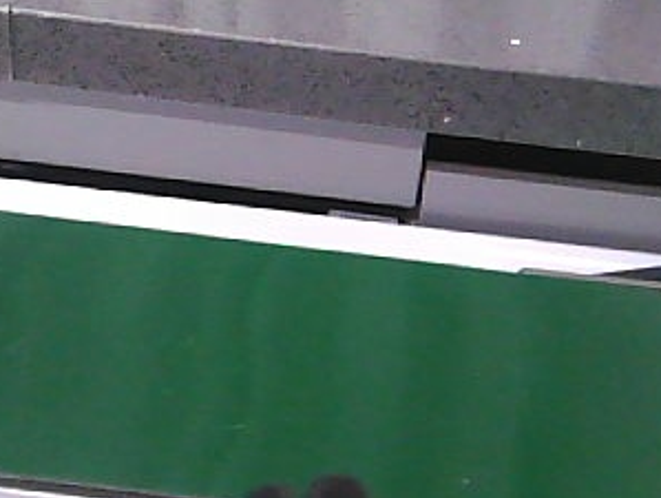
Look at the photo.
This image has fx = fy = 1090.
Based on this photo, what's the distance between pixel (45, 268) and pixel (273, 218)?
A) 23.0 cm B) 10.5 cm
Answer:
A
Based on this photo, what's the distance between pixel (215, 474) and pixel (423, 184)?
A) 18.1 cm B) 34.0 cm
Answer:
B
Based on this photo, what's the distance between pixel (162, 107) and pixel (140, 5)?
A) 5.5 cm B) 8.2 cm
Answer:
A
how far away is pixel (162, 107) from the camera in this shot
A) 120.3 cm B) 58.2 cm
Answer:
B
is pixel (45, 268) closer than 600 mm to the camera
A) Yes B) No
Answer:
A
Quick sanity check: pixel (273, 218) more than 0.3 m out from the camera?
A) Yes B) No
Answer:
A
